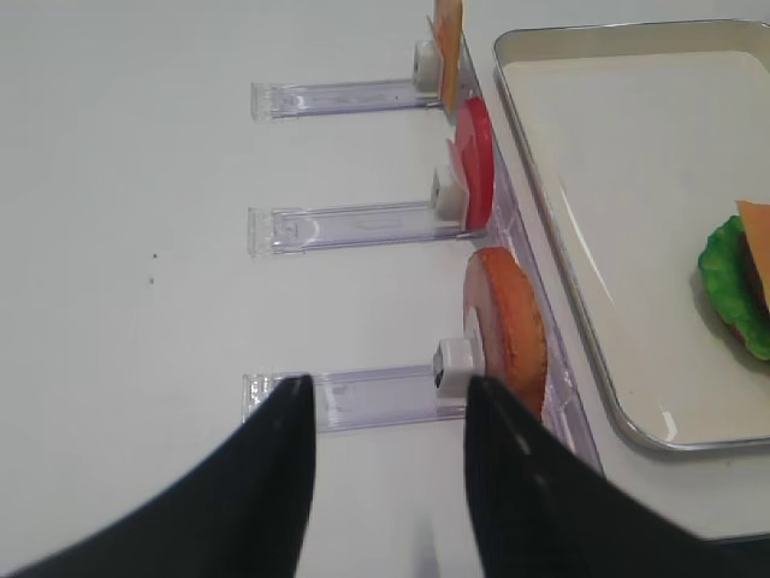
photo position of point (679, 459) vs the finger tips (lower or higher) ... Lower.
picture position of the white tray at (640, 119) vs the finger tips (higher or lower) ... Higher.
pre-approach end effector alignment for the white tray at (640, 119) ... Right 20.5 cm, then up 0.4 cm.
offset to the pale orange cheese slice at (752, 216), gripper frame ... Right 21.7 cm, then down 3.2 cm, then forward 23.2 cm.
